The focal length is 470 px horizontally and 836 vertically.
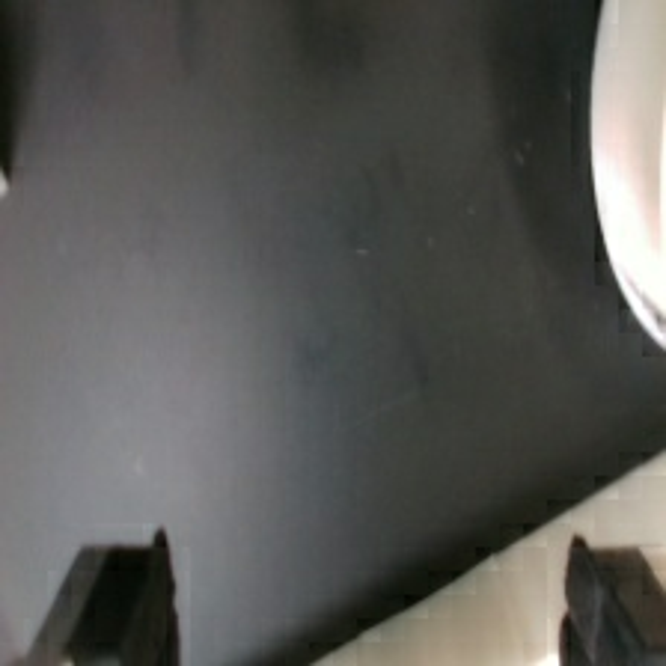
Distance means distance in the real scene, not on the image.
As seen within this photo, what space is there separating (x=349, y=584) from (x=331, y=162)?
3.41 inches

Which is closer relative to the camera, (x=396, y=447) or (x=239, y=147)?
(x=239, y=147)

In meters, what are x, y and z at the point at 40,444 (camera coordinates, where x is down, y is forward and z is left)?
(0.022, 0.157, 0.099)

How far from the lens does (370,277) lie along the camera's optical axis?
0.474ft

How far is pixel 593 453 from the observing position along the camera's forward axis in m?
0.158

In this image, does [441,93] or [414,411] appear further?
[414,411]

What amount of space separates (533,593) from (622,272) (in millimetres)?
62

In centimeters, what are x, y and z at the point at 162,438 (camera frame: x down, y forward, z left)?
(2.1, 15.7, 5.9)

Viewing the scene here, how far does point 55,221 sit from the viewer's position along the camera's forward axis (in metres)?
0.140

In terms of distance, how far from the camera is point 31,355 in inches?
5.91

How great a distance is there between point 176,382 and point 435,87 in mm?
95

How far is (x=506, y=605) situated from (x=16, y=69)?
0.565ft

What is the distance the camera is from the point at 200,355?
5.91 inches

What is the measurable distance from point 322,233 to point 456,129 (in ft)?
0.138

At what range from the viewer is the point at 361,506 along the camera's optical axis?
0.536 feet

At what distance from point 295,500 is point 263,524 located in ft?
0.042

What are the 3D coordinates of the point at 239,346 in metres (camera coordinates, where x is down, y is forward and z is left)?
(0.003, 0.149, 0.031)

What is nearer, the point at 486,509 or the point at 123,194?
the point at 123,194

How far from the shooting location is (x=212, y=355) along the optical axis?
15.0cm

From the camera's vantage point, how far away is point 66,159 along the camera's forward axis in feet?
0.446

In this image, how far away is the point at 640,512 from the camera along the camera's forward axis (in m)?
0.150
